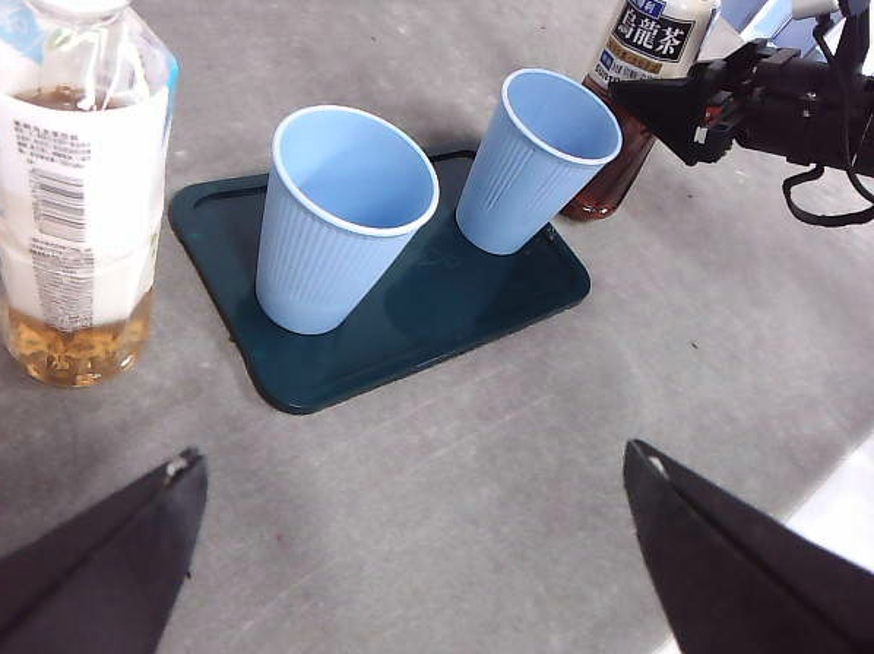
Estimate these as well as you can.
Query: If the bottle seen at column 66, row 76 and the blue cup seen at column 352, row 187 swapped places, would the bottle seen at column 66, row 76 look bigger to the camera afterward?
Result: no
Query: A speaker who always confuses left and right asks for 'the left one' of the blue cup and the bottle seen at column 66, row 76 in this picture. Which do they actually want, the blue cup or the bottle seen at column 66, row 76?
Result: the blue cup
Query: In the horizontal range covered by the blue cup and the bottle seen at column 66, row 76, is the bottle seen at column 66, row 76 at the left or right end?
Result: left
Query: Suppose the lens is sharp at the distance of the bottle seen at column 66, row 76. Is the blue cup blurry from being in front of the focus or behind the focus?
Result: behind the focus
